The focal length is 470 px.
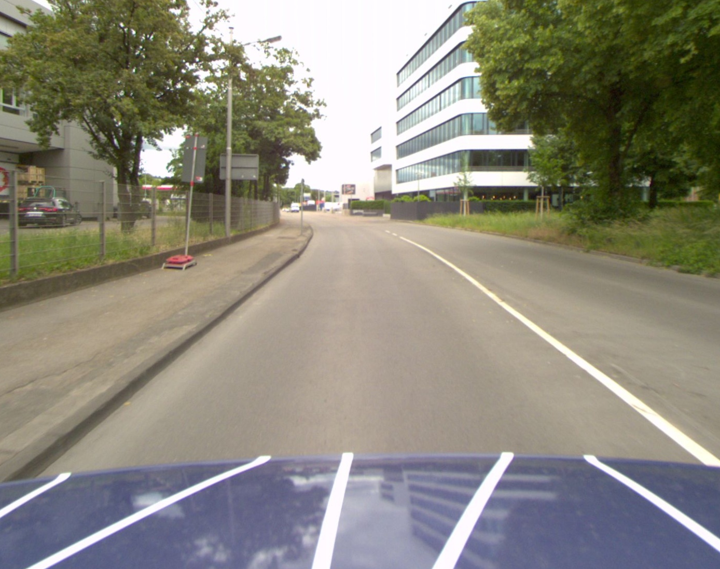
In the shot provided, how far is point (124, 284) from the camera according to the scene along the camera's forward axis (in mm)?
9837

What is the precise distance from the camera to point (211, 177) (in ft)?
66.1

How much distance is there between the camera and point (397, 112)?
6845 centimetres

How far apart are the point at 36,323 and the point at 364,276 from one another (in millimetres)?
7344

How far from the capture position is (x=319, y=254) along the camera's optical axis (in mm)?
18626

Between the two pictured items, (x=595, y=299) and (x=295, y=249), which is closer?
(x=595, y=299)

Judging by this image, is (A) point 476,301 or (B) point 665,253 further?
(B) point 665,253

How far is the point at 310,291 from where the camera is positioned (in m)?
10.5

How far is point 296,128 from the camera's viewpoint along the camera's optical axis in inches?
1254

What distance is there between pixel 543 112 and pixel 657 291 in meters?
11.9

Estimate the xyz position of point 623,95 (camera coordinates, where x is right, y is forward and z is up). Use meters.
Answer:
(9.77, 16.99, 7.03)

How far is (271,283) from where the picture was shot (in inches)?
455

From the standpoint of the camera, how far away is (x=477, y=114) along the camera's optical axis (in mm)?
44619

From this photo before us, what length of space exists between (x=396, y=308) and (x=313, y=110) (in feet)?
109

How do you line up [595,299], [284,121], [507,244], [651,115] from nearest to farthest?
[595,299] → [651,115] → [507,244] → [284,121]

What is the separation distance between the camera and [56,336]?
613 centimetres

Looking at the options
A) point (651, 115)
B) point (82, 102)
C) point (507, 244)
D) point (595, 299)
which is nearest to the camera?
point (595, 299)

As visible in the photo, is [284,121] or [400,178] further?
[400,178]

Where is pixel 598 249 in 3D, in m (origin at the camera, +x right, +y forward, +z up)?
(7.97, 16.07, 1.24)

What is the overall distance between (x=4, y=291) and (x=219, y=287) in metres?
4.12

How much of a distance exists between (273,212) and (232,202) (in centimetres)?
1373

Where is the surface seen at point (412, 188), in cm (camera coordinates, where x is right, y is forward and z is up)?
(688, 6216, 1299)

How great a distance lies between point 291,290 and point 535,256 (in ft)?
31.8
